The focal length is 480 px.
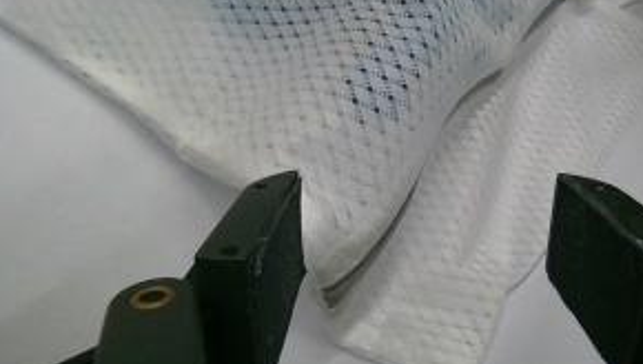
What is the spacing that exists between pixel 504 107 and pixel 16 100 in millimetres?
223

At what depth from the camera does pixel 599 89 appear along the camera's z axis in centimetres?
25.8

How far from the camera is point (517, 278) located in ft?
0.640

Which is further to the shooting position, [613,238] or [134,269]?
[134,269]

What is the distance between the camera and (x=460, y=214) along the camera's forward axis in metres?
0.209

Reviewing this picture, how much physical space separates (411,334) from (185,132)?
124 mm

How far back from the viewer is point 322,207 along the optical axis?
0.573 feet

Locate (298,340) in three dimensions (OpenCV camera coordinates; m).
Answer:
(-0.008, 0.058, 0.176)

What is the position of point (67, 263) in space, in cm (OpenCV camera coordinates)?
(-9.1, 3.0, 18.5)

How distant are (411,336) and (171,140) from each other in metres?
0.126

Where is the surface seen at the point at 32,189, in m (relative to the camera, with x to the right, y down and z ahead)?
(-0.110, 0.003, 0.198)

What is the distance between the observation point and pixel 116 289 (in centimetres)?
18.1

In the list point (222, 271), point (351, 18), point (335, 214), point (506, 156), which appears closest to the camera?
point (222, 271)

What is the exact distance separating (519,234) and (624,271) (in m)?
0.139

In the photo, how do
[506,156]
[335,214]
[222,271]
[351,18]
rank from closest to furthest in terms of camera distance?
[222,271] < [335,214] < [351,18] < [506,156]

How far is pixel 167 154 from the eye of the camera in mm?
212

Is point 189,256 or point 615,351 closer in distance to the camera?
point 615,351

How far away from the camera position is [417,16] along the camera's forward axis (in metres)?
0.195

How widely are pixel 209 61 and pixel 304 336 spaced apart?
12.8cm

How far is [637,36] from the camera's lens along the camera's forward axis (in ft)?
0.934

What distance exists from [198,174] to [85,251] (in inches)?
1.99

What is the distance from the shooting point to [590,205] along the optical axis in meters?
0.084

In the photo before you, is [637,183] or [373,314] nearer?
[373,314]
